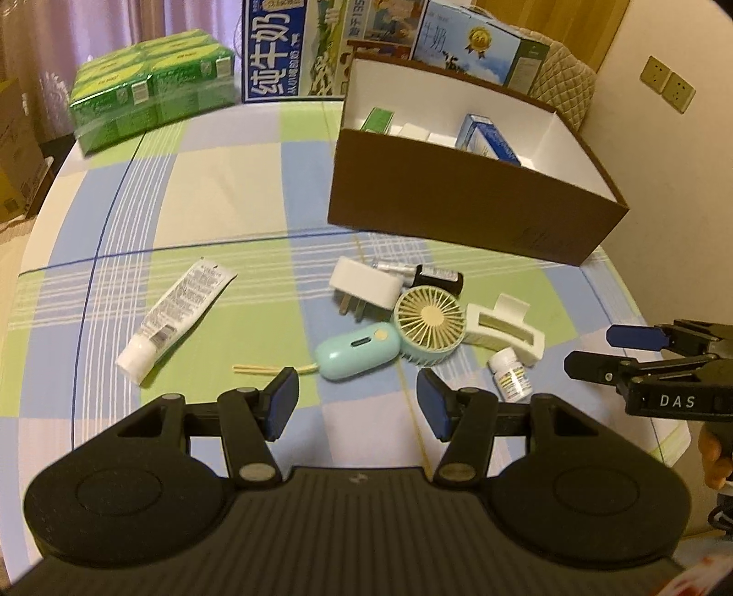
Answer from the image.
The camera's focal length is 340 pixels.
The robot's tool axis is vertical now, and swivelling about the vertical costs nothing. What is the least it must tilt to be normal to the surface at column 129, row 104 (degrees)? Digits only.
88
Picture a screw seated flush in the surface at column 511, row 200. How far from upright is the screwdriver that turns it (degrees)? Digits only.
89
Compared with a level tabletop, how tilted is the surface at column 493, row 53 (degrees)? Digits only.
89
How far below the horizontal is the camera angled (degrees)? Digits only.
56
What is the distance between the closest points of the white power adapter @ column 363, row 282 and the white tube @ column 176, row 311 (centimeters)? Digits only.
9
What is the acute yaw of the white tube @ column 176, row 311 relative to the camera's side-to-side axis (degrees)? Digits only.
67
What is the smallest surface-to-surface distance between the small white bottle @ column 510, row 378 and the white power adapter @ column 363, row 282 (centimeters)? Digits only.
10
